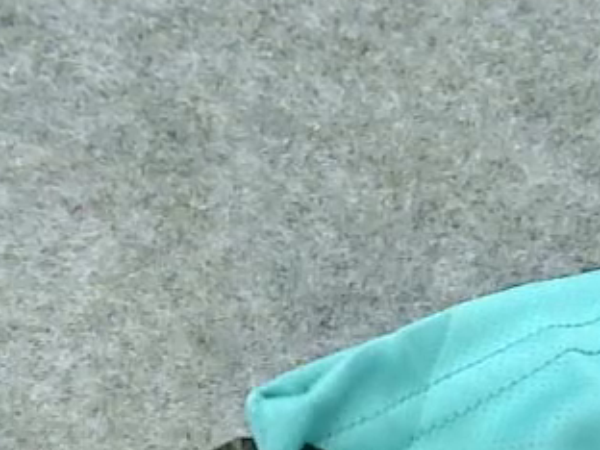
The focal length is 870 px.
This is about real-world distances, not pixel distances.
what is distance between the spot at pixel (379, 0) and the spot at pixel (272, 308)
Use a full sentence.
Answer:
In the real scene, the spot at pixel (379, 0) and the spot at pixel (272, 308) are separated by 6.8 cm, point to point.
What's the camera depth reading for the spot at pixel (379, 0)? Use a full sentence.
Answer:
Seen from the camera, the spot at pixel (379, 0) lies at a depth of 18.6 cm.
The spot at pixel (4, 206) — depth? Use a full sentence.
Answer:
From where the picture was taken, the spot at pixel (4, 206) is about 19.7 cm away.
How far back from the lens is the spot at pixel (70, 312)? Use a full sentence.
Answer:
The distance from the camera to the spot at pixel (70, 312) comes out to 19.5 cm.
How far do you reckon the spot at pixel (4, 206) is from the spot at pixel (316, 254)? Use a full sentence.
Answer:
The distance of the spot at pixel (4, 206) from the spot at pixel (316, 254) is about 7.0 cm.
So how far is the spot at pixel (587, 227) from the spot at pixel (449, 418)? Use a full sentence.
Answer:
distance from the spot at pixel (587, 227) to the spot at pixel (449, 418) is roughly 5.4 cm
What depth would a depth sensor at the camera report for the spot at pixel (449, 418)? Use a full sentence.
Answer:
Along the camera's viewing axis, the spot at pixel (449, 418) is 15.4 cm out.
